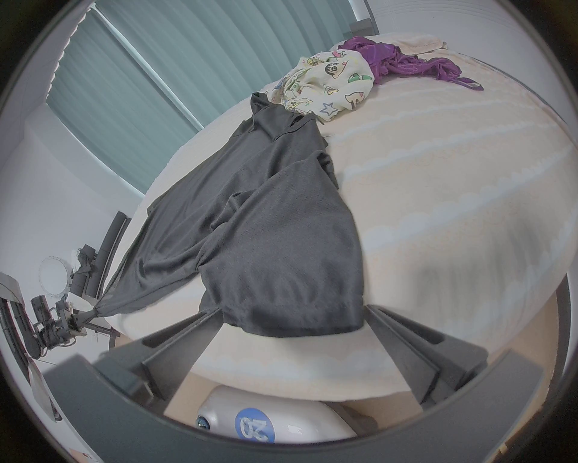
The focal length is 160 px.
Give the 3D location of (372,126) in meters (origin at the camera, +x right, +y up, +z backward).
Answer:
(0.111, 0.140, -0.168)

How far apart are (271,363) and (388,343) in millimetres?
83

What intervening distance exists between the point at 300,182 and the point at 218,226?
0.379 ft

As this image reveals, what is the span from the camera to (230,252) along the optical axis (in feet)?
0.496

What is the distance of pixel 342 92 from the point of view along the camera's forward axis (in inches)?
7.35

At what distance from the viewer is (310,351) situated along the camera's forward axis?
0.088 m

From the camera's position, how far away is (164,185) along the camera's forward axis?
588 millimetres

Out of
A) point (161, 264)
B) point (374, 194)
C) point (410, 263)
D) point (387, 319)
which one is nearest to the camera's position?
point (387, 319)

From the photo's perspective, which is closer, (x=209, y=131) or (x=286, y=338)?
(x=286, y=338)

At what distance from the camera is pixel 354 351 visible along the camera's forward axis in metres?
0.078

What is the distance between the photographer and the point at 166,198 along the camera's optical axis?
0.421m

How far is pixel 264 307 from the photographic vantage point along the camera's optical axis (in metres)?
0.112

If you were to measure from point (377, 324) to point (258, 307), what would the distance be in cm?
8.5

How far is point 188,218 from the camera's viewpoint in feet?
0.810

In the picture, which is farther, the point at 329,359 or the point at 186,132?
the point at 186,132

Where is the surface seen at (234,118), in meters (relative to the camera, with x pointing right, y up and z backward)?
(-0.250, 0.515, -0.594)

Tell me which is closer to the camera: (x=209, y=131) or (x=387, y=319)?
(x=387, y=319)

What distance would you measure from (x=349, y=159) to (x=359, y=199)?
0.059 m

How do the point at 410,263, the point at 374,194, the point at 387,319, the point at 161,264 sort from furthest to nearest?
1. the point at 161,264
2. the point at 374,194
3. the point at 410,263
4. the point at 387,319

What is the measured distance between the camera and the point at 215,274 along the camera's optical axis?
5.53 inches

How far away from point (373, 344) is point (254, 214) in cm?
14.1

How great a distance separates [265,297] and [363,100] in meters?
0.338

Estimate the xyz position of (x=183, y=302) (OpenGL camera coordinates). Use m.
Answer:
(-0.131, -0.087, -0.161)
